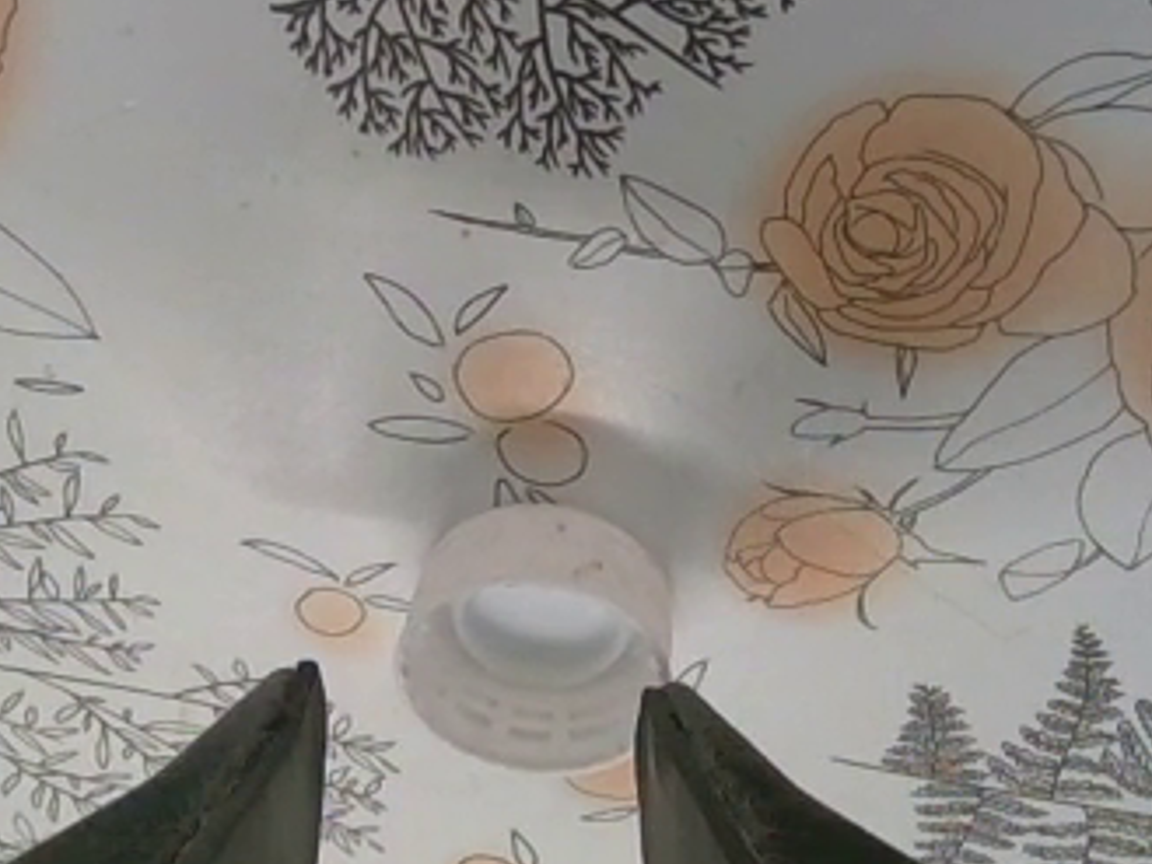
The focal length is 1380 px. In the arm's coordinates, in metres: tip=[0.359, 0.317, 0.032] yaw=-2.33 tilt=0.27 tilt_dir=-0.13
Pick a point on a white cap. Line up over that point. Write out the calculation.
White cap: pixel (540, 631)
Where the gripper would land: (491, 645)
Offset right in the picture ~ 0.006 m
Offset up in the picture ~ 0.001 m
Picture right, in the arm's axes = (cos(yaw), sin(yaw)) = (cos(-2.33), sin(-2.33)) = (-0.688, -0.725)
Picture up, in the arm's axes = (-sin(yaw), cos(yaw)) = (0.725, -0.688)
Move = offset right * picture right + offset up * picture up = 0.006 * (-0.688, -0.725) + 0.001 * (0.725, -0.688) = (-0.003, -0.005) m
Goal = tip + move = (0.359, 0.317) + (-0.003, -0.005) = (0.356, 0.312) m
Length of the move = sqrt((-0.003)**2 + (-0.005)**2) = 0.006 m
Lined up to begin with (within 0.02 m)? 0.006 < 0.02, so yes
